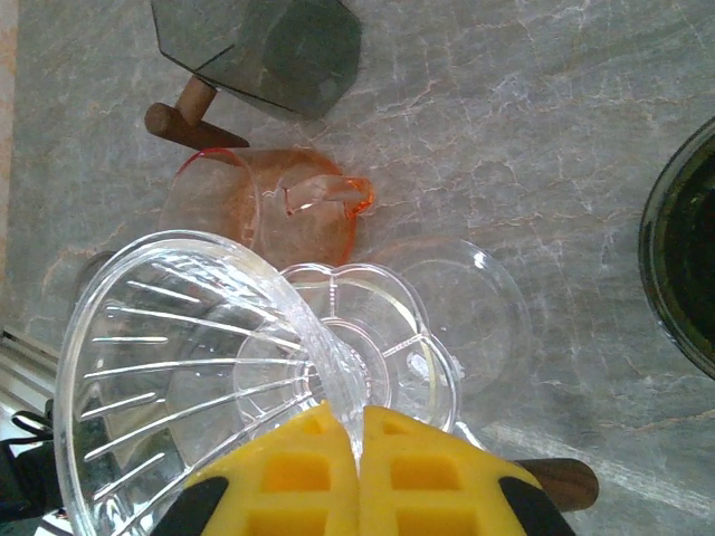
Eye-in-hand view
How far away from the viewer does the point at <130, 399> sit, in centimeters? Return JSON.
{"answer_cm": 14.3}
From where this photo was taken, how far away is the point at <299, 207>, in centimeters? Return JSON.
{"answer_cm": 23.0}
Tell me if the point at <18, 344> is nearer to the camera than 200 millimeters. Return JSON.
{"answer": false}
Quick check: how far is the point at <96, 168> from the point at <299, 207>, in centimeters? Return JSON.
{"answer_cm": 32.8}
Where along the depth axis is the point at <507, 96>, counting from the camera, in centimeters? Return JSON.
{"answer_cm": 24.5}
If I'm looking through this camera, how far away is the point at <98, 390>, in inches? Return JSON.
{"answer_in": 5.4}
